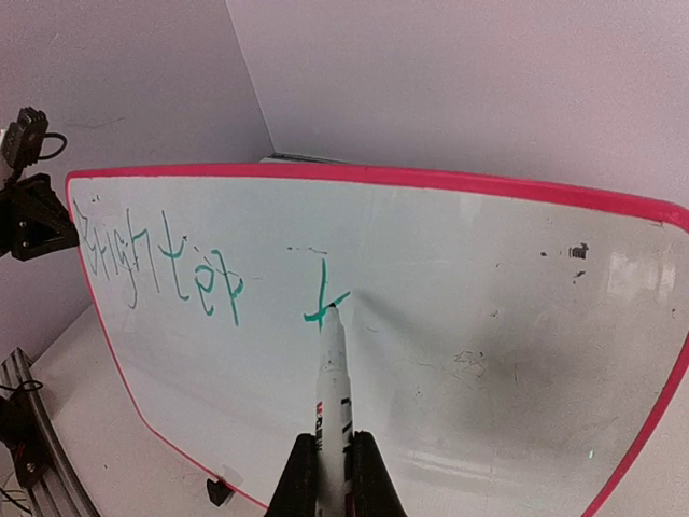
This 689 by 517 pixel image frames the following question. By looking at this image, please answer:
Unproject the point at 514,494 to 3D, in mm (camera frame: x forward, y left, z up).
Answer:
(141, -85, -114)

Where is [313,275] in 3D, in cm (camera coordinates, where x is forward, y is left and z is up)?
(15.4, 1.0, -0.6)

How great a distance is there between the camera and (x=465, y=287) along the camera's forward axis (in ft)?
0.399

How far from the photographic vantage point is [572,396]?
0.113 m

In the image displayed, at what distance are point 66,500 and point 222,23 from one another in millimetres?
892

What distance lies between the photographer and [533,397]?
121 millimetres

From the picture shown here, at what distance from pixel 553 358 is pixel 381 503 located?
0.085 metres

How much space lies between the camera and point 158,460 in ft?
1.162

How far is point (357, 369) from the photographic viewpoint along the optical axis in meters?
0.160

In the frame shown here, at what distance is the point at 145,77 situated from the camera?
1.915 ft

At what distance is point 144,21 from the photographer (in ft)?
1.753

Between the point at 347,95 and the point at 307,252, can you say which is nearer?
the point at 307,252

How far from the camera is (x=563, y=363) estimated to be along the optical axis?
4.37 inches

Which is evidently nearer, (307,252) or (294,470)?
(294,470)

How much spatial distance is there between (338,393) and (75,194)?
0.937 ft

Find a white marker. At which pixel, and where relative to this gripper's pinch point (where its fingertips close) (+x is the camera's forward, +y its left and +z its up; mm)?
(335, 377), offset (9, 3, 17)

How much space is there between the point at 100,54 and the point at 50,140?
17.7 cm

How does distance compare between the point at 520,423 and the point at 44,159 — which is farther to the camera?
the point at 44,159
